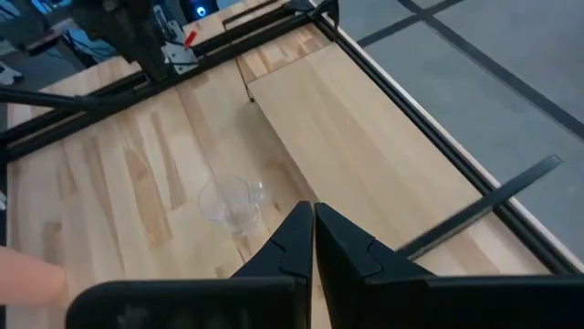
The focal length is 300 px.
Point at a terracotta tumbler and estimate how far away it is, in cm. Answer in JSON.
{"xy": [31, 278], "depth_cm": 41.9}
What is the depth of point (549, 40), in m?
1.659
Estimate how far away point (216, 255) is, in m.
0.459
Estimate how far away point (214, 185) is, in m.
0.518
